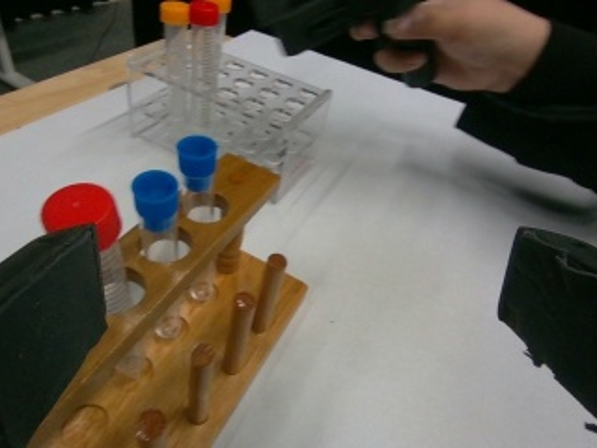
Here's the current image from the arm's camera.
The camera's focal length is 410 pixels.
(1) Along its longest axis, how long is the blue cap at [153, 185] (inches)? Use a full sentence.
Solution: The estimate for the length of the blue cap at [153, 185] is 0.8 in.
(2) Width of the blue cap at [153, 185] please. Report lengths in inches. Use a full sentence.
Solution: The real-world width of the blue cap at [153, 185] is close to 0.5 in.
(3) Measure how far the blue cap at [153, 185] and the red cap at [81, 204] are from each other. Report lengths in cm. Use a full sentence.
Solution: Between the blue cap at [153, 185] and the red cap at [81, 204], the distance is 3.4 cm.
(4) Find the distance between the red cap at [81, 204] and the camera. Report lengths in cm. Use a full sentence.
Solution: The camera is separated from the red cap at [81, 204] by 11.5 cm.
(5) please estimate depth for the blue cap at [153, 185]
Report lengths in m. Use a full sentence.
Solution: In this image, the depth of the blue cap at [153, 185] is roughly 0.146 m.
